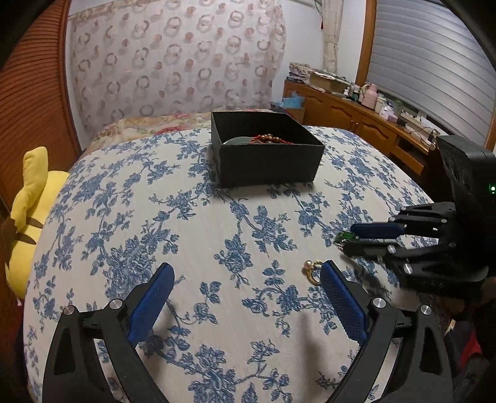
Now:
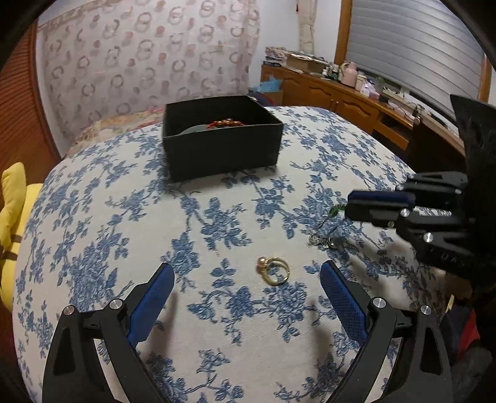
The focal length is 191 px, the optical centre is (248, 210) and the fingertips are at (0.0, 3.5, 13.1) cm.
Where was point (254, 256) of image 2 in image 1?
[299, 260]
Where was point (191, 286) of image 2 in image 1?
[245, 283]
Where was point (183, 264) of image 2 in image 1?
[237, 262]
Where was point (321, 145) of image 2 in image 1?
[349, 166]
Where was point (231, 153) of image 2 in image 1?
[278, 167]
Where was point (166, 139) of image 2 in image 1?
[218, 146]
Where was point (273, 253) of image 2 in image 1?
[315, 258]
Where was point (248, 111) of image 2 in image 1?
[287, 129]
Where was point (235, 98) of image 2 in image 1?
[276, 115]
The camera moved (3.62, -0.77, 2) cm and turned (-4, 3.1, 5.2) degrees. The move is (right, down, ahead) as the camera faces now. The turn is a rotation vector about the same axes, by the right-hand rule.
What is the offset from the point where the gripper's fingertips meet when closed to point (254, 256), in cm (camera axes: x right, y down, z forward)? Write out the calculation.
In image 1: (299, 260)
Lens distortion: too large to triangulate
Depth ≈ 14.9 cm
Right of the camera = (x − centre x) × depth ÷ focal length = (254 − 248) × 14.9 ÷ 191 = 0.5 cm
Down from the camera = (y − centre y) × depth ÷ focal length = (256 − 210) × 14.9 ÷ 191 = 3.6 cm
Offset = (right, down, depth) − fingertips = (0.5, 3.6, 14.9) − (0.0, 3.5, 13.1) = (0.5, 0.1, 1.8) cm
Between the fingers? no
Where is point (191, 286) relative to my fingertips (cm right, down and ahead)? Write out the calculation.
In image 1: (245, 283)
Lens distortion: too large to triangulate
Depth ≈ 12.8 cm
Right of the camera ≈ -4.1 cm
Down from the camera ≈ 5.5 cm
Offset = (right, down, depth) − fingertips = (-4.1, 5.5, 12.8) − (0.0, 3.5, 13.1) = (-4.1, 2.0, -0.3) cm
Between the fingers? no
